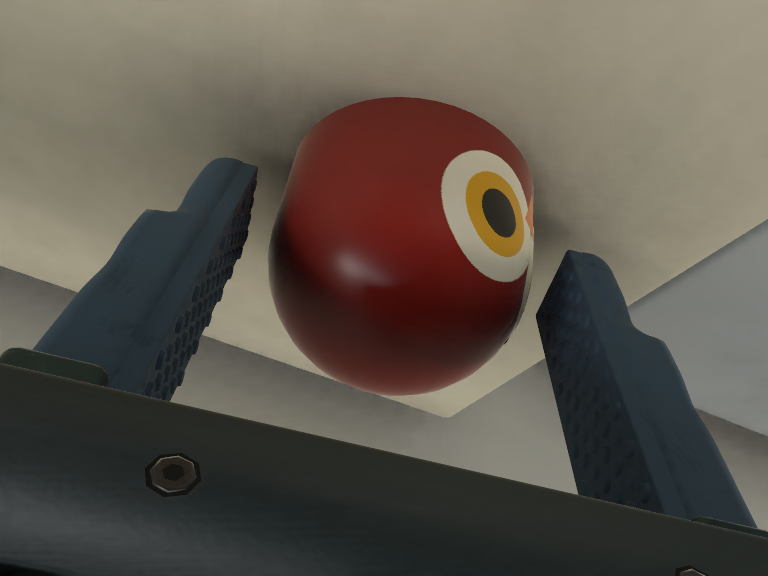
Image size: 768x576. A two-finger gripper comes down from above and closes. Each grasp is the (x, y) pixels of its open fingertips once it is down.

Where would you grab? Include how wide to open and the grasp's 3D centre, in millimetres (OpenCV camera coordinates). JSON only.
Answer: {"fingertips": [[214, 151], [576, 299]], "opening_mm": 85, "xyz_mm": [5, -12, 139]}

